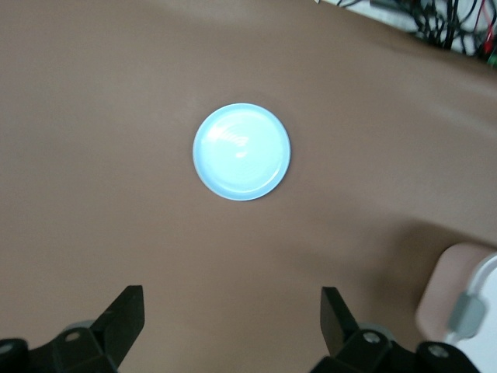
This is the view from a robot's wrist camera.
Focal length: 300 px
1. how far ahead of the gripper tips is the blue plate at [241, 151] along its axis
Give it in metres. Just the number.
0.436
